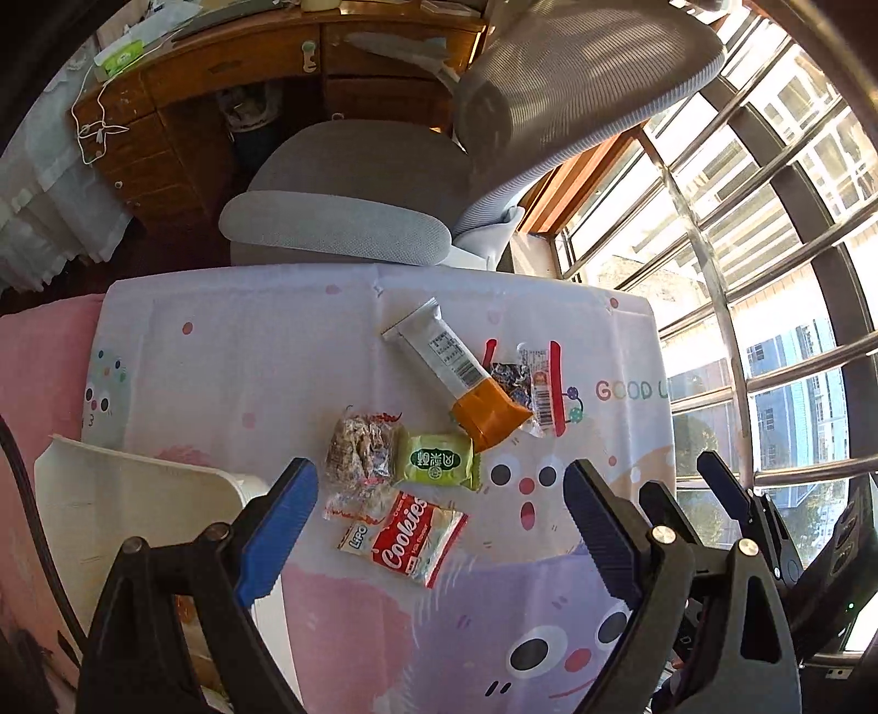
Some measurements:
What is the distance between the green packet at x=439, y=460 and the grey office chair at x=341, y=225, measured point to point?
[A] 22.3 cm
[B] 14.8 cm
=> A
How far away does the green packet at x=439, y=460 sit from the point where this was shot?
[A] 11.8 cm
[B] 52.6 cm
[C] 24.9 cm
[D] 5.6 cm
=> C
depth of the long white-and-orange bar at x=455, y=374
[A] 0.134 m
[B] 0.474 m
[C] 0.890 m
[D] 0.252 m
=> D
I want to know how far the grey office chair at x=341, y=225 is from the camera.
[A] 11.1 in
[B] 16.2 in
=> A
